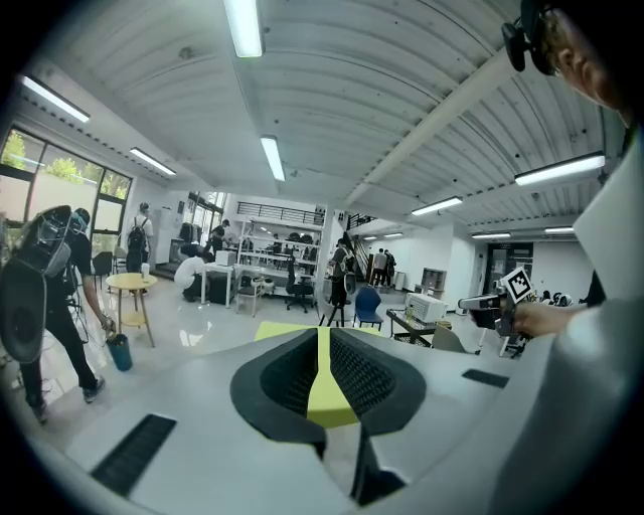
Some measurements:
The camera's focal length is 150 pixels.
the tablecloth located at (282,328) depth from viewpoint	1.02 m
the spot at pixel (316,198) depth from viewpoint	4.81 m
the spot at pixel (404,323) depth from viewpoint	1.77 m
the spot at pixel (266,277) depth from viewpoint	4.48 m
the spot at pixel (407,147) depth from viewpoint	1.80 m
the spot at pixel (392,182) depth from viewpoint	3.30 m
the spot at pixel (426,201) observed depth	3.84 m
true distance the spot at pixel (407,147) to the tablecloth located at (282,328)	2.71 m
